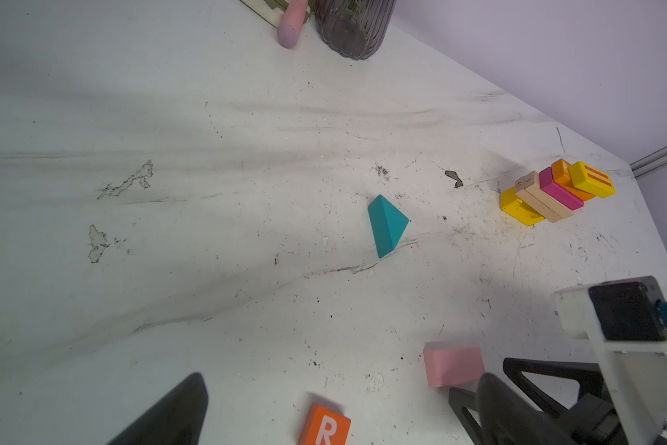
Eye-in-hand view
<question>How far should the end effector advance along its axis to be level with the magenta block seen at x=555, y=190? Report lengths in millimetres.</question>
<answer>Approx. 272 mm</answer>
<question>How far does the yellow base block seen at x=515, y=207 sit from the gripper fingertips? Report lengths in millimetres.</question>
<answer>Approx. 396 mm</answer>
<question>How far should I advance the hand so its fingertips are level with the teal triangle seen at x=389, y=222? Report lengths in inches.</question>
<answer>Approx. 7.4 in</answer>
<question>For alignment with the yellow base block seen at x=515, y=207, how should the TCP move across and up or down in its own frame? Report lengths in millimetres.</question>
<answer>251 mm right, 52 mm down</answer>
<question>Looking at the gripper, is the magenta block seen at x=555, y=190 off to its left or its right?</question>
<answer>Right</answer>
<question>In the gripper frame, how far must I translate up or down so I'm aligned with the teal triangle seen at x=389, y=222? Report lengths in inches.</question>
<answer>0.9 in down</answer>
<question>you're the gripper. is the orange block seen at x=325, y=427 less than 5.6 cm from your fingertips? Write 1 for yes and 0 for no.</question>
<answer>0</answer>
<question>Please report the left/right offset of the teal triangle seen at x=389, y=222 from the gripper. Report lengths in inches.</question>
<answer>1.9 in right</answer>
